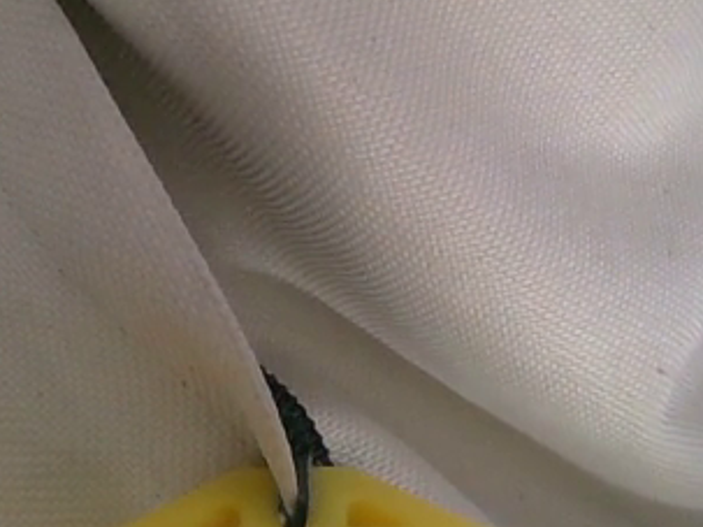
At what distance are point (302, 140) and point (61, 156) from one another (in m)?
0.026

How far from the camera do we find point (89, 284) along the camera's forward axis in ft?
0.317

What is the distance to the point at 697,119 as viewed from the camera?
126mm

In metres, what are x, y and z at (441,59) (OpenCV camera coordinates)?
(0.010, -0.024, 0.104)

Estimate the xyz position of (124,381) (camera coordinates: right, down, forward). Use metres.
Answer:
(-0.025, 0.013, 0.098)

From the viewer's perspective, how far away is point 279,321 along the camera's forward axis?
0.117 metres

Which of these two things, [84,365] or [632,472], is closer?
[84,365]

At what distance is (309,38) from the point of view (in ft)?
0.316

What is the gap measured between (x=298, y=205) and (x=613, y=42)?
44 millimetres

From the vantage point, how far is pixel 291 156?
0.103 m

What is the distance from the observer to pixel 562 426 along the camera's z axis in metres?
0.126

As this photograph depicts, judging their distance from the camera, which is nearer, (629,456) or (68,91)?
(68,91)

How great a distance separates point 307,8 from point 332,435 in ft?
0.172

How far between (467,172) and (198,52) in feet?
0.115

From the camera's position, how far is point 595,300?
0.397ft

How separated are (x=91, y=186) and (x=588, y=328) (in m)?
0.066

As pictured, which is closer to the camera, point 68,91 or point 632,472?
point 68,91

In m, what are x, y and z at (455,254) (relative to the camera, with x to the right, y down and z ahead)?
(0.012, -0.001, 0.111)

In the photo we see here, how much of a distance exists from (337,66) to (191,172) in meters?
0.022

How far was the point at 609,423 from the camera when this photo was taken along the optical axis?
0.126m

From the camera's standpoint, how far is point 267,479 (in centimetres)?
8.9
